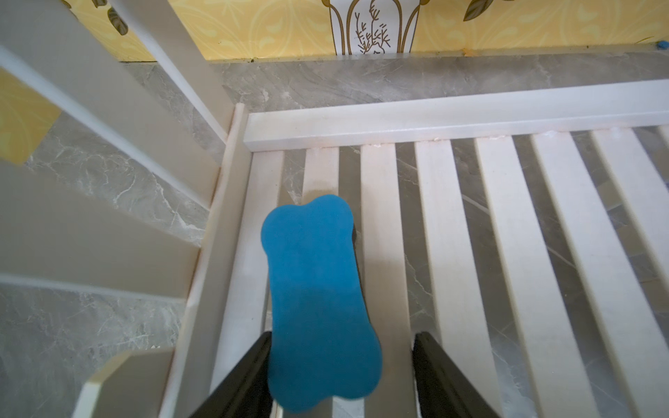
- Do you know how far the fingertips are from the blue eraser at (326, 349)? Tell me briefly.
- 1.9 centimetres, roughly.
